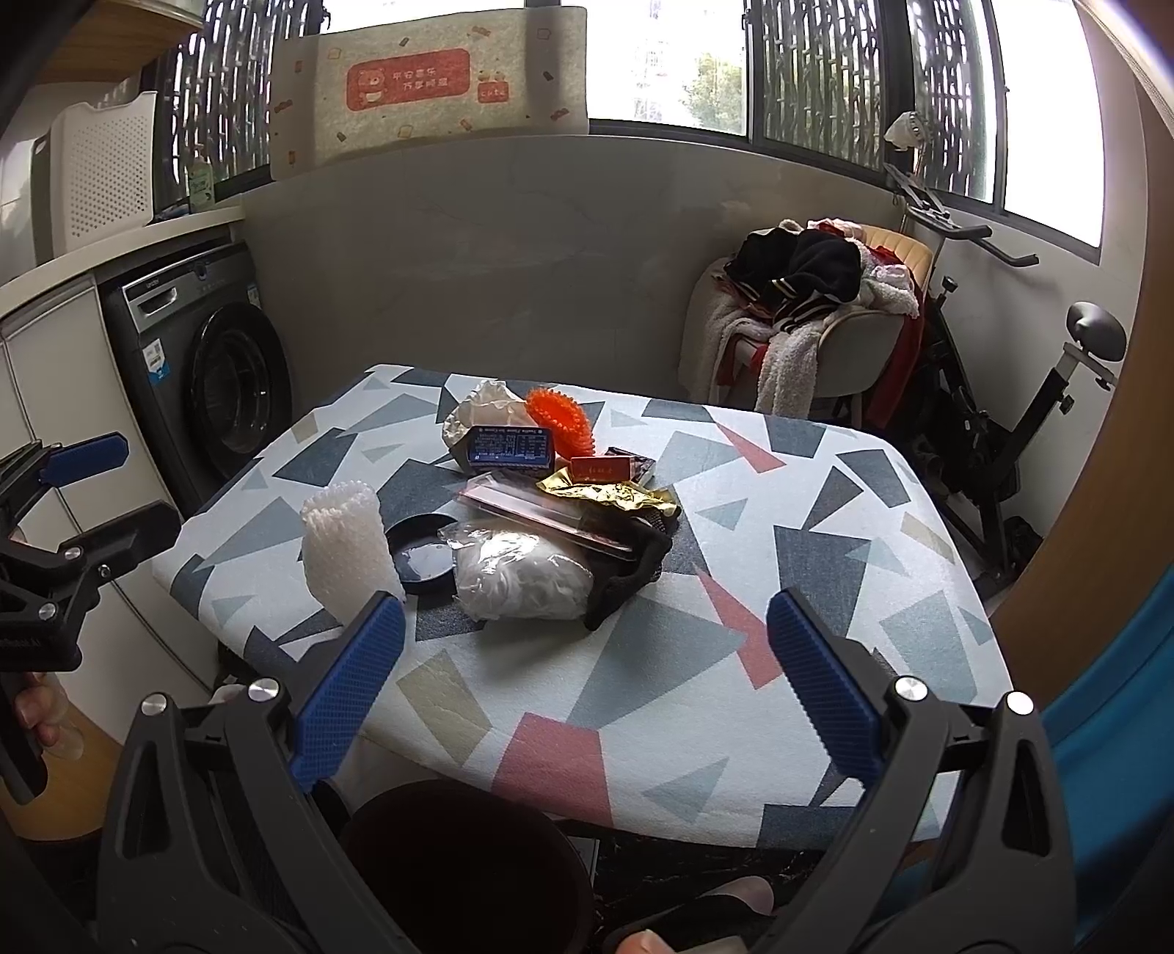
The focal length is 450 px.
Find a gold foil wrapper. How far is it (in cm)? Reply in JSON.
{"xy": [625, 494], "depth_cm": 39.7}
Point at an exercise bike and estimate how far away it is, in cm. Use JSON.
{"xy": [960, 452], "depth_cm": 97.2}
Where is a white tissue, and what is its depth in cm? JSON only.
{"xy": [348, 564], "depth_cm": 29.3}
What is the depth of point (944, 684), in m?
0.266
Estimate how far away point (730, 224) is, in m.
1.206
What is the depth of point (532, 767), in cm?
25.6
